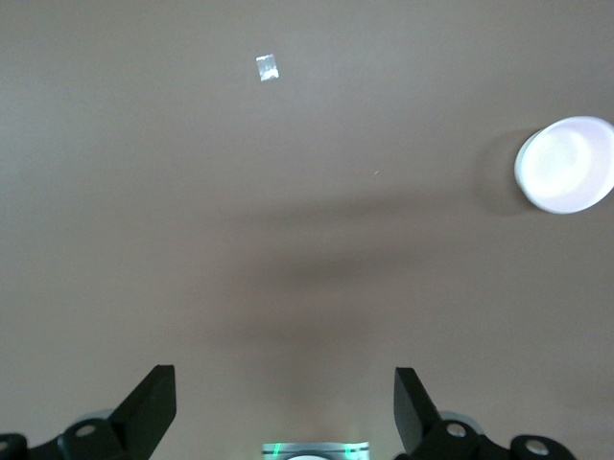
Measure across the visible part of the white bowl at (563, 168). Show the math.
Actual span ≈ 12.1 cm
Edge pixels: (564, 119), (564, 213)
Span in pixels = 213 − 119 = 94 px
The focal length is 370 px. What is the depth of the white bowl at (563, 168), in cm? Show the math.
Distance from the camera = focal length × actual span ÷ span in pixels = 370 × 12.1 ÷ 94 = 47.6 cm
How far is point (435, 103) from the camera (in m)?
0.495
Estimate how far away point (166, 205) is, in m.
0.566
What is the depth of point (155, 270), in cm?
60.1
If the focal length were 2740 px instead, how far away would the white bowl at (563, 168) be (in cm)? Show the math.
Distance from the camera = focal length × actual span ÷ span in pixels = 2740 × 12.1 ÷ 94 = 352.7 cm
